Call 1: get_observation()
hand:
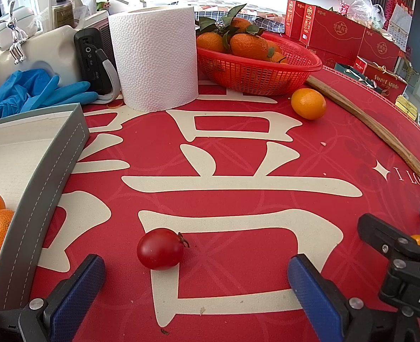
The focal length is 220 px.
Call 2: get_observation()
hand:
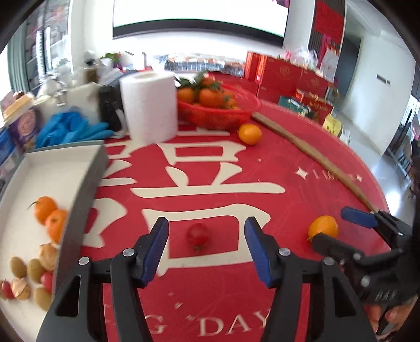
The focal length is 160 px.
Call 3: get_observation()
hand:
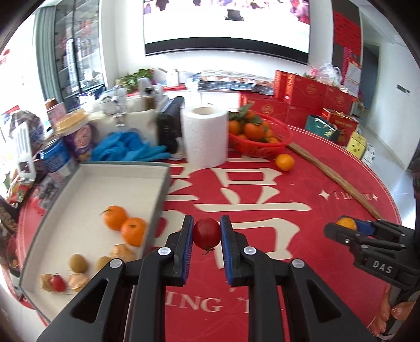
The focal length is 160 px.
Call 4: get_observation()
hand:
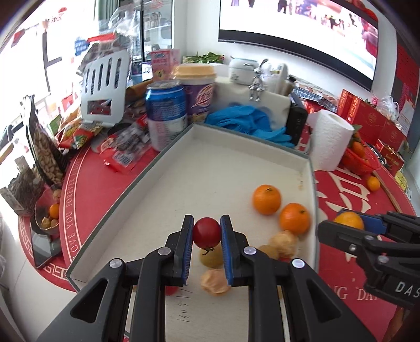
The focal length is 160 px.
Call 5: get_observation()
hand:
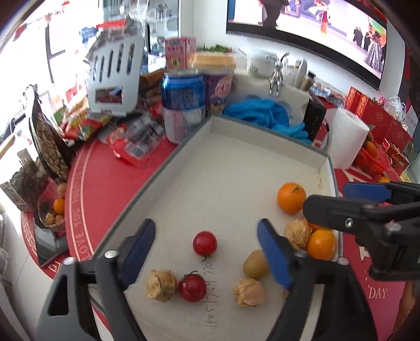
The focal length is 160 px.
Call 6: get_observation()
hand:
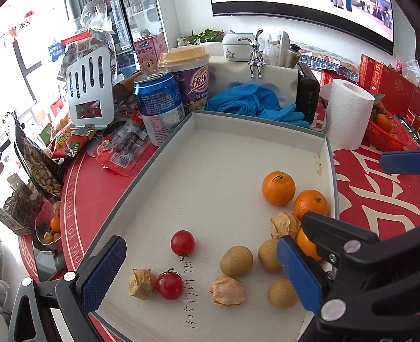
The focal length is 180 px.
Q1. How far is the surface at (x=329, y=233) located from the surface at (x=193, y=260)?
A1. About 4.8 inches

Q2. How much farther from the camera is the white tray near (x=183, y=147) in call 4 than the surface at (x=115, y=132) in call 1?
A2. 3.0 inches

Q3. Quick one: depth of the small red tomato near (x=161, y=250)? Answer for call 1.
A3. About 3.8 inches

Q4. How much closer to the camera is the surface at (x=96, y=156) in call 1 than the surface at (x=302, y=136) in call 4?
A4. 6.9 inches

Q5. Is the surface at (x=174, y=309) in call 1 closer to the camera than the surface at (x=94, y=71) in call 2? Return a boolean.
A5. True

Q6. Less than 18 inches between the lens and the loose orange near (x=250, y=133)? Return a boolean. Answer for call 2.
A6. True

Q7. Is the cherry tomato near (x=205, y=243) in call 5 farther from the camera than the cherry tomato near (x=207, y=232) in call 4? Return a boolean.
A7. True

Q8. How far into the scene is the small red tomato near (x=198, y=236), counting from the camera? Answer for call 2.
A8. About 5.1 inches

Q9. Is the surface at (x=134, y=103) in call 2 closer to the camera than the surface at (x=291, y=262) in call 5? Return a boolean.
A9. False

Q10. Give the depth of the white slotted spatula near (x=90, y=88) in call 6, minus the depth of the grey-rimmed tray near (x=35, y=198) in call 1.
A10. 5.1 inches

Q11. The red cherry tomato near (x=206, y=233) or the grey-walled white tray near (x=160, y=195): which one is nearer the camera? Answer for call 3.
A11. The red cherry tomato

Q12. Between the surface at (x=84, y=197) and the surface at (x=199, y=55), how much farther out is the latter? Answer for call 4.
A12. About 53.7 inches

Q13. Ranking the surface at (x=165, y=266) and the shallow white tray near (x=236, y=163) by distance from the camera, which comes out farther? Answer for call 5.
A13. The shallow white tray near (x=236, y=163)

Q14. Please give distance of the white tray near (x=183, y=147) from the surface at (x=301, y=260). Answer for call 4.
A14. About 9.0 inches

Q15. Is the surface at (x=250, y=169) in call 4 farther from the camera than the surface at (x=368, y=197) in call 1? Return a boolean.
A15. True

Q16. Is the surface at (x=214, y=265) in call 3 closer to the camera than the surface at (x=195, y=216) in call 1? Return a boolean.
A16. False

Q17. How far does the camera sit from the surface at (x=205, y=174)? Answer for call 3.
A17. About 11.3 inches

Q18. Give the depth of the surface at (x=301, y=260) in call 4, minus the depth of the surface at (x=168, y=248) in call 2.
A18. -2.7 inches

